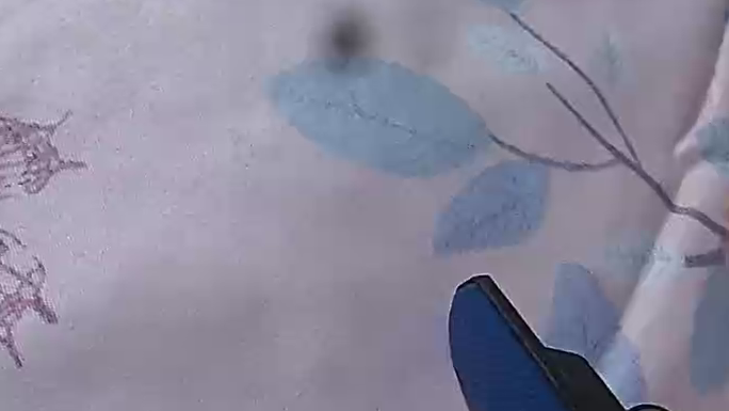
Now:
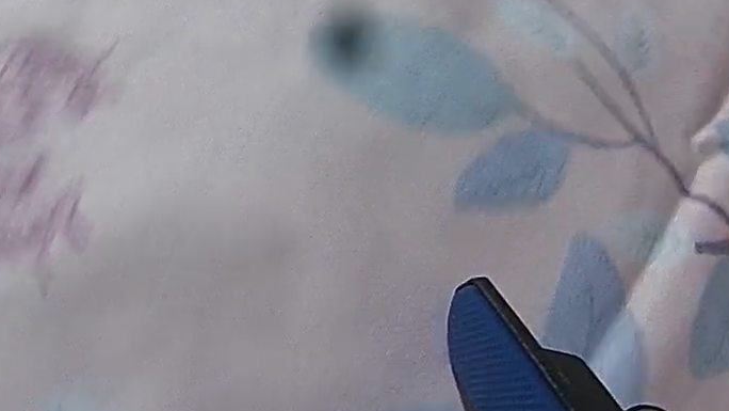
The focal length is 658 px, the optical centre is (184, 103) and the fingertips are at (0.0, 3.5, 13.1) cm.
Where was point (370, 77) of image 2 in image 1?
[339, 121]
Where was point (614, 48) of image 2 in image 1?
[586, 66]
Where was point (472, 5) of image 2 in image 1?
[438, 37]
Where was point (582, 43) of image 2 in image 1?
[554, 64]
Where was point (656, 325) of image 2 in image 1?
[652, 345]
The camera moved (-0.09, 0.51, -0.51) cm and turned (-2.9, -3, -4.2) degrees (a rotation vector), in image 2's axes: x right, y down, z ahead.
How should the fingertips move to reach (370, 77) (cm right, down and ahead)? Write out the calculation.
In image 1: (339, 121)
Lens distortion: small
Without the rotation = (339, 121) rotated by (2.9, 3, 4.2) degrees = (375, 100)
Disparity in y = 100 - 77 = 23 px
Pixels from centre = 100 - 103 = -3 px
Depth = (focal length * move down - pixels from centre * move ahead) / disparity = (658 * 0.51 - (-3) * (-0.51)) / 23 = (335.58 - 1.53) / 23 = 334.05 / 23 = 14.5 cm
Right of the camera = (x - centre x) * depth / focal length = (370 - 184) * 14.5 / 658 = 4.1 cm
Down from the camera = (y - centre y) * depth / focal length = (77 - 103) * 14.5 / 658 = -0.6 cm
Offset = (right, down, depth) - fingertips = (4.1, -0.6, 14.5) - (0.0, 3.5, 13.1) = (4.1, -4.1, 1.4) cm
Between the fingers? no
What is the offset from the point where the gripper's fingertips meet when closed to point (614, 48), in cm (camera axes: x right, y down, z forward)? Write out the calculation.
In image 1: (586, 66)
Lens distortion: too large to triangulate
Depth by eye ~ 14.2 cm
Right of the camera ~ 11.0 cm
Down from the camera ~ -1.4 cm
Offset = (right, down, depth) - fingertips = (11.0, -1.4, 14.2) - (0.0, 3.5, 13.1) = (11.0, -4.9, 1.1) cm
Between the fingers? no
